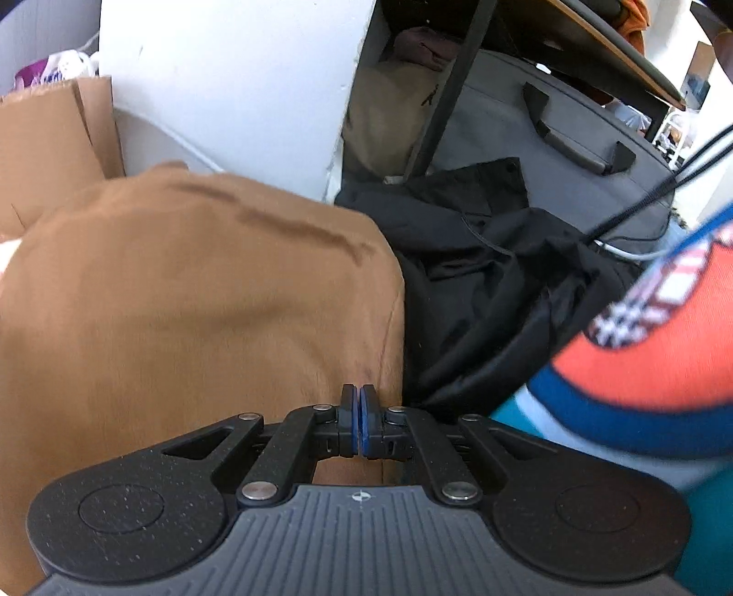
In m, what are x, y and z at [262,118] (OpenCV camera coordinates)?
(-0.086, -0.160, 0.240)

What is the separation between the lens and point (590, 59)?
29.8 cm

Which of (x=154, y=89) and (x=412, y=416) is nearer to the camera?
(x=412, y=416)

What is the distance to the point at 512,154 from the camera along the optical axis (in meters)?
0.399

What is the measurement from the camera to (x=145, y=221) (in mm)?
183

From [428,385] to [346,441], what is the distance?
0.354 feet

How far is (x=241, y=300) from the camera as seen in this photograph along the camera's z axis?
180 mm

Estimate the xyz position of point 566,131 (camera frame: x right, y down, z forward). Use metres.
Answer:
(0.276, -0.249, 0.363)

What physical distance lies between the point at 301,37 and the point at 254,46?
0.037 meters

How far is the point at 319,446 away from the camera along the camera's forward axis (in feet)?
0.294

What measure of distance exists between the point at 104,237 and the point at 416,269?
0.234 m

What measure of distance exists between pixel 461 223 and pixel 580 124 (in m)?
0.278

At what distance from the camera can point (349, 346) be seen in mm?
186

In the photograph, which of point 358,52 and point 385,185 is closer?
point 358,52

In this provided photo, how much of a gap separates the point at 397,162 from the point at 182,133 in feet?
1.086

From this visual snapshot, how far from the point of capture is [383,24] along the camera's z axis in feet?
1.645

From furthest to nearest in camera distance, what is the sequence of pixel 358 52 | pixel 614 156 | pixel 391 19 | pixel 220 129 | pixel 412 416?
pixel 391 19 → pixel 614 156 → pixel 220 129 → pixel 358 52 → pixel 412 416

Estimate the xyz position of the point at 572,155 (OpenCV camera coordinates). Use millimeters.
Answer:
(281, -213, 367)

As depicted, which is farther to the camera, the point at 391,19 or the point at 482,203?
the point at 391,19

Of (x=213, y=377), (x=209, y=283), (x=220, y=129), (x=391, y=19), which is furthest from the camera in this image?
(x=391, y=19)

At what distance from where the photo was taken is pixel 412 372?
199 mm

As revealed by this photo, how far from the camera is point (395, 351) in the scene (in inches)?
7.39

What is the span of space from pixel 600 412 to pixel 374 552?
2.92 inches
